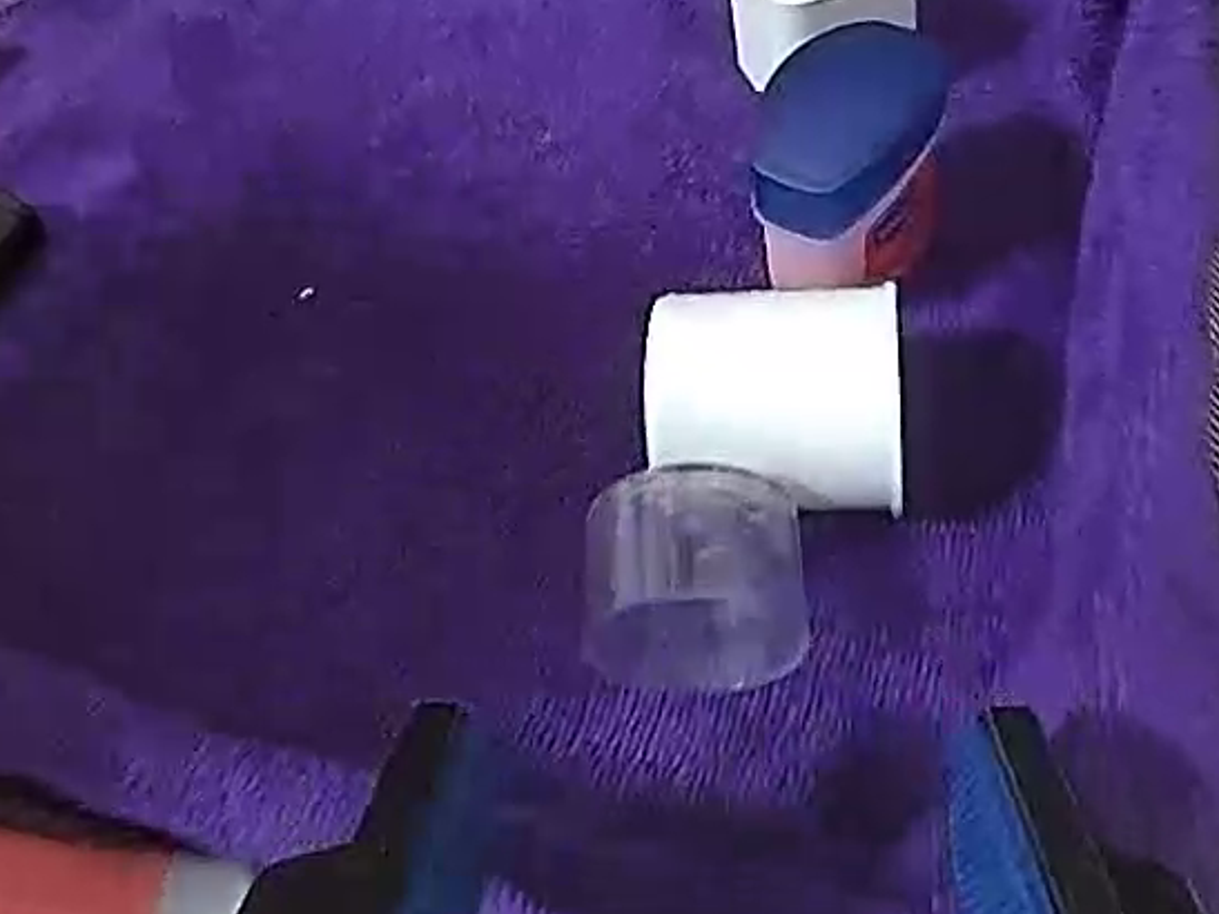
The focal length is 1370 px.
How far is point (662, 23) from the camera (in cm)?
24.5
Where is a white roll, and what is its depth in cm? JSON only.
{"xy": [785, 382], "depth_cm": 16.3}
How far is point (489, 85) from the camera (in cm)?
24.1
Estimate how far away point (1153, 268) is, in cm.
16.5
